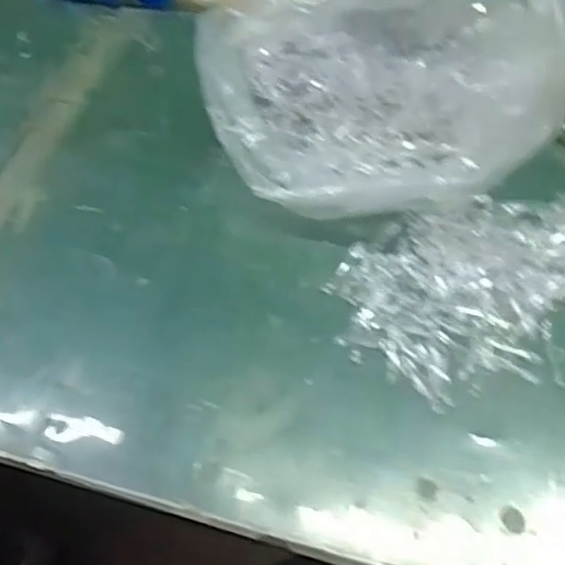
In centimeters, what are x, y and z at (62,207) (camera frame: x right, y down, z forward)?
(-14.3, -4.9, 42.0)

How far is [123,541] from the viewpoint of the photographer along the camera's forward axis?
0.965m

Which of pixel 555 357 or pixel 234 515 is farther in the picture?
pixel 555 357

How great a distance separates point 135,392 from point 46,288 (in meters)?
0.091

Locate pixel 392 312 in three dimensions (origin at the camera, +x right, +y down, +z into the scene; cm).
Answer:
(6.3, 1.7, 37.4)

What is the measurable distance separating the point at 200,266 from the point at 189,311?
32 millimetres

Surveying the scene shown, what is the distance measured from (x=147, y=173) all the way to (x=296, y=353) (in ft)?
0.578

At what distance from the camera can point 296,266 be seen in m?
0.392

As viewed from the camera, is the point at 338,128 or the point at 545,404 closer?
the point at 545,404

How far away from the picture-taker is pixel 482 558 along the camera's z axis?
304 millimetres

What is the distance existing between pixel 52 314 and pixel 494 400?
0.824ft

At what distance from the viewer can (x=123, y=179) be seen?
441 mm

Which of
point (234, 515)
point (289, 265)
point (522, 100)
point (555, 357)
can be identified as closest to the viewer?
point (234, 515)

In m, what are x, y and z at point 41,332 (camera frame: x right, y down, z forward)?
(-0.139, 0.029, 0.375)

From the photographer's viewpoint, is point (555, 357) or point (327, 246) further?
point (327, 246)

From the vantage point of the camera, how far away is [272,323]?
14.59 inches

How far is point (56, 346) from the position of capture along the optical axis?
1.213ft

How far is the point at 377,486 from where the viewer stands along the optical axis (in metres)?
0.327

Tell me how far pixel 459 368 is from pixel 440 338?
0.020 m

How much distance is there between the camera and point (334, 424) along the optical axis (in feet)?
1.128

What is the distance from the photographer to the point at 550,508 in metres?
0.314

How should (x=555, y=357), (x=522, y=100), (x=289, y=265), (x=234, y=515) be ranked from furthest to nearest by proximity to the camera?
(x=522, y=100), (x=289, y=265), (x=555, y=357), (x=234, y=515)
